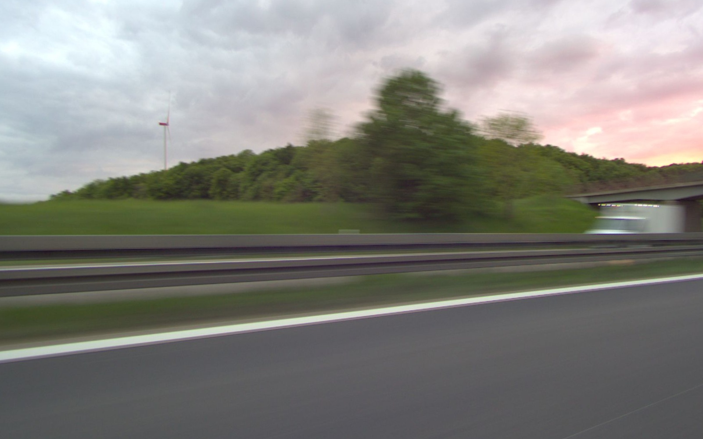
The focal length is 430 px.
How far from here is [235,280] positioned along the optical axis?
6522mm

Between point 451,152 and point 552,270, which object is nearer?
point 552,270

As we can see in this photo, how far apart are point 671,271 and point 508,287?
685 cm

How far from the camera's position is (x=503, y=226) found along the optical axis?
121ft

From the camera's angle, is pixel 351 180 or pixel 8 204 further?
pixel 351 180

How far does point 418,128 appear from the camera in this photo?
35.2 metres

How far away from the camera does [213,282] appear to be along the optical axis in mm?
6339

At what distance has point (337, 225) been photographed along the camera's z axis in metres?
28.7

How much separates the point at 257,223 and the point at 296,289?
1777 centimetres

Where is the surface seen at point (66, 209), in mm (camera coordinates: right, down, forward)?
(-14654, -496, 21806)

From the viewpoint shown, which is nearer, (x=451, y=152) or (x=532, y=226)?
(x=451, y=152)

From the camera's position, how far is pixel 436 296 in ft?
26.6

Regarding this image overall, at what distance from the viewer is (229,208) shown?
2679 cm

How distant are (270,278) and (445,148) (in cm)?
2589

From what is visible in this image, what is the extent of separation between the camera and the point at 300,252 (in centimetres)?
760

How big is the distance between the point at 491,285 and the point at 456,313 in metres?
3.08

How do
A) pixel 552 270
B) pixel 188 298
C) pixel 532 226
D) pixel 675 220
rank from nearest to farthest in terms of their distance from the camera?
pixel 188 298, pixel 552 270, pixel 675 220, pixel 532 226

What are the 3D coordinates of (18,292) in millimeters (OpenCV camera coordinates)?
(-4020, 850, 5112)

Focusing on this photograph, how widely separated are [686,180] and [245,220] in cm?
4208

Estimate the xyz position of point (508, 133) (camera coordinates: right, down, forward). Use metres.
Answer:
(13.88, -7.31, 38.49)

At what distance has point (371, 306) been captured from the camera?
7.19 m

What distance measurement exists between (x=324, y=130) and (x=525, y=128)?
56.7ft

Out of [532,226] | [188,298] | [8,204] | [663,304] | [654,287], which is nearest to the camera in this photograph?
[188,298]
